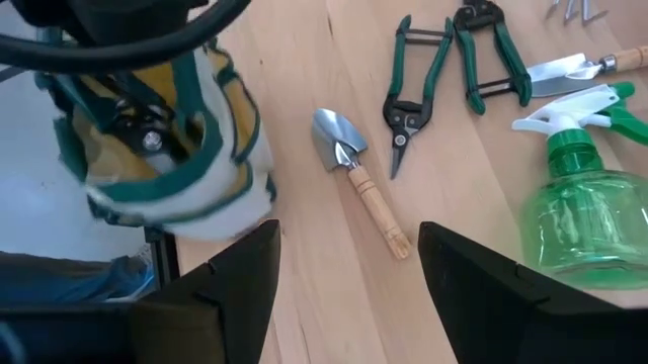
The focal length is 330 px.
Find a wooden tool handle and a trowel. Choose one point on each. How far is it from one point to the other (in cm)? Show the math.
Wooden tool handle: at (377, 206), depth ≈ 30.0 cm
Trowel: at (338, 141), depth ≈ 33.3 cm
Gap across the image ≈ 7.2 cm
Depth gap = 33.3 - 30.0 = 3.3 cm
Total distance = √(gap across the image² + depth gap²) = √(7.2² + 3.3²) = 7.9 cm
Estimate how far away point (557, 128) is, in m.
0.270
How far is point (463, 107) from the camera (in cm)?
31.4
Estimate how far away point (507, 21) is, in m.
0.322
